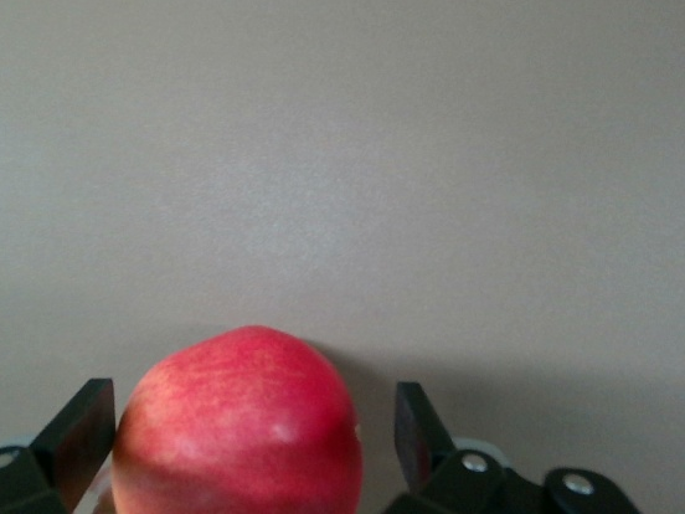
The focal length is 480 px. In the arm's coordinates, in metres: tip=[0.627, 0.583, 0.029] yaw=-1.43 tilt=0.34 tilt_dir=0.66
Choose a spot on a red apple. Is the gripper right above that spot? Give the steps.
Red apple: at (240, 426)
Where the gripper would land: (259, 392)
Gap right in the image ≈ 0.001 m
Gap up in the image ≈ -0.004 m
Image right, in the arm's axes = (cos(yaw), sin(yaw)) = (cos(-1.43), sin(-1.43)) = (0.140, -0.990)
Image up, in the arm's axes = (-sin(yaw), cos(yaw)) = (0.990, 0.140)
Move = gap right * image right + gap up * image up = 0.001 * (0.140, -0.990) + (-0.004) * (0.990, 0.140) = (-0.004, -0.002) m
Target = tip + move = (0.627, 0.583) + (-0.004, -0.002) = (0.623, 0.581) m
Distance to move = sqrt((-0.004)^2 + (-0.002)^2) = 0.004 m
Lined up (within 0.02 m)? 0.004 < 0.02, so yes
